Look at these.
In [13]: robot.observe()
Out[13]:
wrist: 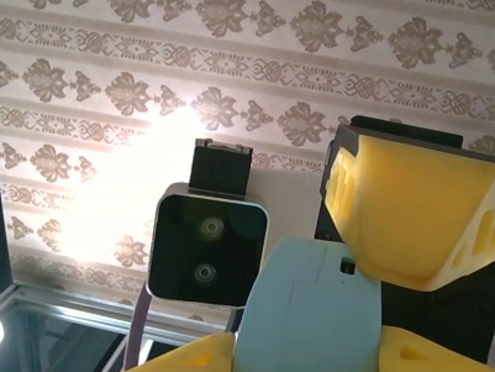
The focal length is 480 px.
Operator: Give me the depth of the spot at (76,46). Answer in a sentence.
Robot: The distance from the camera to the spot at (76,46) is 74.6 cm.
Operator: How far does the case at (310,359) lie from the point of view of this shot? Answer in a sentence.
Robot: The distance between the lens and the case at (310,359) is 7.8 cm.
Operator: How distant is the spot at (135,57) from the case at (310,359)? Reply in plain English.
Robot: Straight-line distance, the case at (310,359) to the spot at (135,57): 71.1 cm.
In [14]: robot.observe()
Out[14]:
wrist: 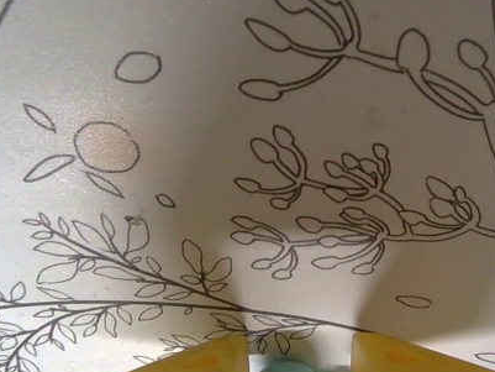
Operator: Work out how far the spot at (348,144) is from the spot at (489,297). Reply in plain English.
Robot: Straight-line distance, the spot at (348,144) to the spot at (489,297): 4.3 cm.
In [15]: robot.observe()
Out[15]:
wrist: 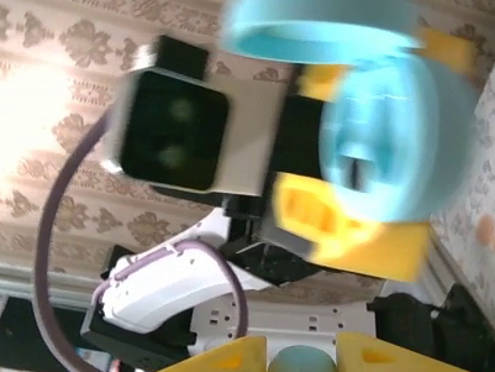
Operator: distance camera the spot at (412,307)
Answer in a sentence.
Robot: Relative to the camera, the spot at (412,307) sits at a depth of 51.7 cm.
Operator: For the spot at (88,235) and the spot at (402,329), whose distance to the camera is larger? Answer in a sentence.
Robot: Between the spot at (88,235) and the spot at (402,329), the one lying at greater depth is the spot at (88,235).
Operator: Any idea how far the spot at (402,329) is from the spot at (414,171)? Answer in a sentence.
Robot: A straight line from the spot at (402,329) to the spot at (414,171) would be 45.2 cm long.
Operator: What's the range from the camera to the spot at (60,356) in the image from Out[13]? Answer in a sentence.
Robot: The distance between the lens and the spot at (60,356) in the image from Out[13] is 375.5 cm.
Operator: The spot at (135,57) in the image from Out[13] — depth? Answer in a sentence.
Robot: From where the picture was taken, the spot at (135,57) in the image from Out[13] is about 73.1 cm away.
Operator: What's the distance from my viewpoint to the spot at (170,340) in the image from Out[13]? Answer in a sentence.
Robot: Looking through the camera, the spot at (170,340) in the image from Out[13] is about 90.1 cm away.
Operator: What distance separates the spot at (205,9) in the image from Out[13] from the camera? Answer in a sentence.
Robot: The camera is separated from the spot at (205,9) in the image from Out[13] by 67.8 cm.
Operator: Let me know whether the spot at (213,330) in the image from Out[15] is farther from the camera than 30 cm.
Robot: Yep
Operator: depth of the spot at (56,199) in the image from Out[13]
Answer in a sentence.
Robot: The range from the camera to the spot at (56,199) in the image from Out[13] is 87.2 cm.
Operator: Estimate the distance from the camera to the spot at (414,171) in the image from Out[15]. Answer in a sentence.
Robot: The spot at (414,171) in the image from Out[15] appears at a camera distance of 9.5 cm.
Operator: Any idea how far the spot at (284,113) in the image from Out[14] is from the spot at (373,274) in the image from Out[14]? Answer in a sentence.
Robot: The spot at (284,113) in the image from Out[14] and the spot at (373,274) in the image from Out[14] sit about 3.5 cm from each other.
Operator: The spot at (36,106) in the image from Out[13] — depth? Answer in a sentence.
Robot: Seen from the camera, the spot at (36,106) in the image from Out[13] lies at a depth of 80.6 cm.
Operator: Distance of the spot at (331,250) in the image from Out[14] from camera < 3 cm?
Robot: Nope
